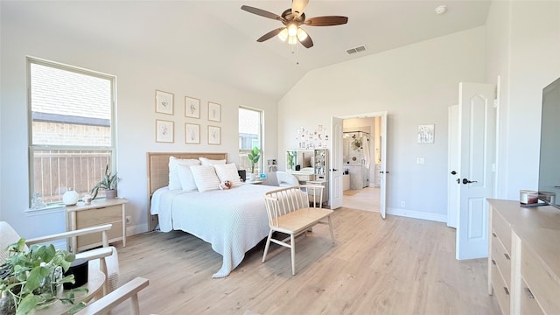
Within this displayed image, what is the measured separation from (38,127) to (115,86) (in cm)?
102

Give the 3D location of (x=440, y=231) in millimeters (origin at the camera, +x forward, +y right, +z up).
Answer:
(3645, 2583, -1189)

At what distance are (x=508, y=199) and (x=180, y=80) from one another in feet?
15.6

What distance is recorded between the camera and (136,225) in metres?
3.49

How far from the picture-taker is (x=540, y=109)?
212 cm

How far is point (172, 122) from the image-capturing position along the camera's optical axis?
155 inches

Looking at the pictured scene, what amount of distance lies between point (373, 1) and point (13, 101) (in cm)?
451

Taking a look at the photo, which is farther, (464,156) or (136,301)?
(464,156)

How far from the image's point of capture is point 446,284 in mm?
2172

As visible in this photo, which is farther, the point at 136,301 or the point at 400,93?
the point at 400,93

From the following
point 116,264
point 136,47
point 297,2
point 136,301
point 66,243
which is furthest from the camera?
point 136,47

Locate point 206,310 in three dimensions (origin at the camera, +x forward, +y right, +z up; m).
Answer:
(1.83, -0.59, -1.24)

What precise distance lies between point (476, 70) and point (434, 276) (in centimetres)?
354

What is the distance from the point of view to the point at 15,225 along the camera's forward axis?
2559 millimetres

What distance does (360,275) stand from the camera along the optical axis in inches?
92.5

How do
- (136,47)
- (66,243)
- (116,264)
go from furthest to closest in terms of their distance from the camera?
(136,47) > (66,243) > (116,264)

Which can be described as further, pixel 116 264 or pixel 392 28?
pixel 392 28

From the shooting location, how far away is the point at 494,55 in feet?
9.75

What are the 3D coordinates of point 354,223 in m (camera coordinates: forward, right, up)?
(4.05, 1.34, -1.18)

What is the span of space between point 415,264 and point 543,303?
1.73 metres

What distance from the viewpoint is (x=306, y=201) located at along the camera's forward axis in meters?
3.42

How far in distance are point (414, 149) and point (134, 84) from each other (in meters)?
5.05

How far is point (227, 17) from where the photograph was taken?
3438 millimetres
